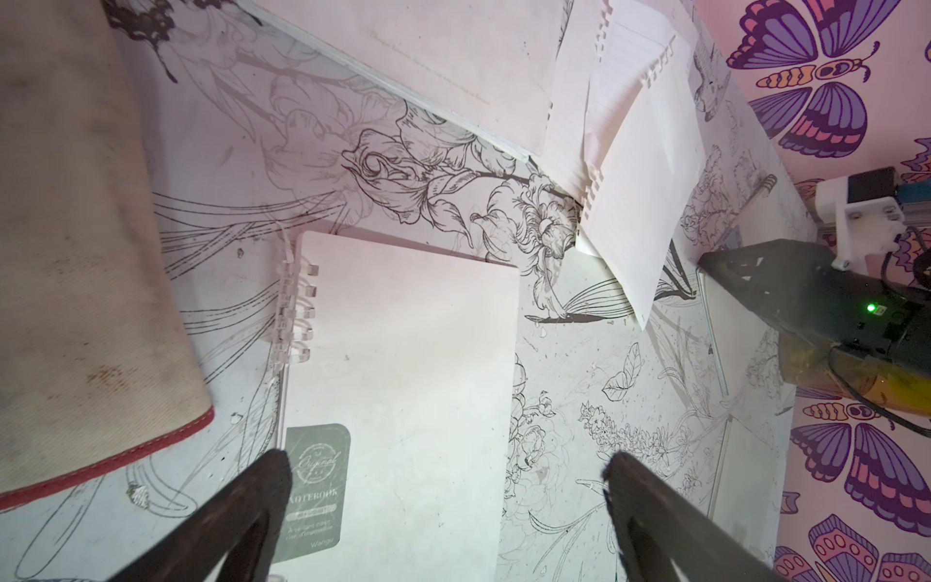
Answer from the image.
* **hand lateral shift for the closed white-ringed notebook @ (403,353) (metres; count right as positive):** -0.03
* **the off-white glove @ (75,252) forward offset from the gripper tips along the approach axis (metres):** 0.04
* **sideways and up-down gripper shift to the off-white glove @ (75,252) (metres; positive means right and down):** -0.13, -0.05
